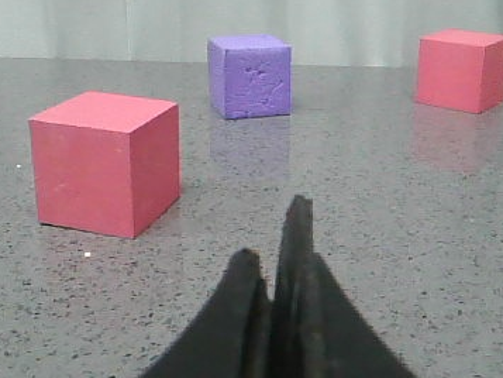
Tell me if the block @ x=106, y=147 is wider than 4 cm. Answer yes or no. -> yes
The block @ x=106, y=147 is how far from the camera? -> 35.9 cm
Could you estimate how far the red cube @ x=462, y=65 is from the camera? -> 60.3 cm
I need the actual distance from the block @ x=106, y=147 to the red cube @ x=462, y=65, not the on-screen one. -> 35.4 cm
